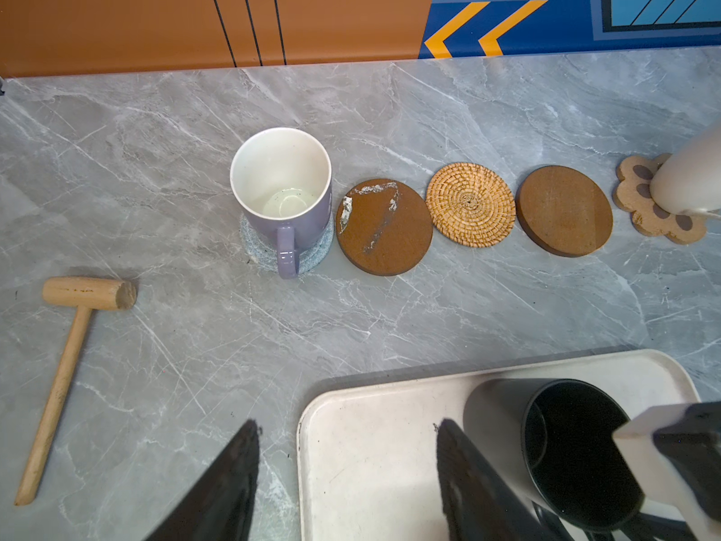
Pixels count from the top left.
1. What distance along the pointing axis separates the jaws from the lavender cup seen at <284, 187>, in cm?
27.6 centimetres
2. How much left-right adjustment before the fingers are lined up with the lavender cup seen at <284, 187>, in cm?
Left: 7.5 centimetres
